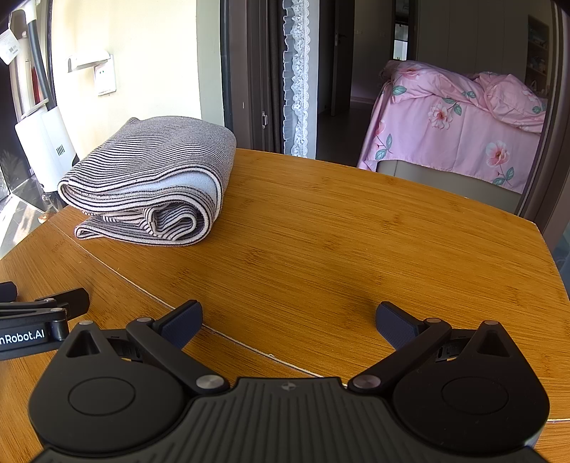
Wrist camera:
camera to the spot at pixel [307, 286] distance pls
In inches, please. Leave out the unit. 6.8
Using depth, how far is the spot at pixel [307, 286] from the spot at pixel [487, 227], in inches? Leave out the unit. 8.5
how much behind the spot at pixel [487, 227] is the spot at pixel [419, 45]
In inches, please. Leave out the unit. 73.1
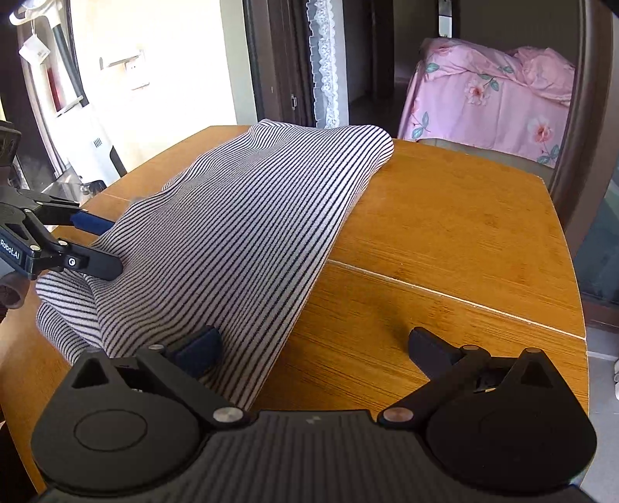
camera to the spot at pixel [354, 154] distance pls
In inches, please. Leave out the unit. 9.2
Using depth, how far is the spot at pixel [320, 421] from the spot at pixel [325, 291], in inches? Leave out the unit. 5.3
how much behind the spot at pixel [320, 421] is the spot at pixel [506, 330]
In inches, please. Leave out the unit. 3.8
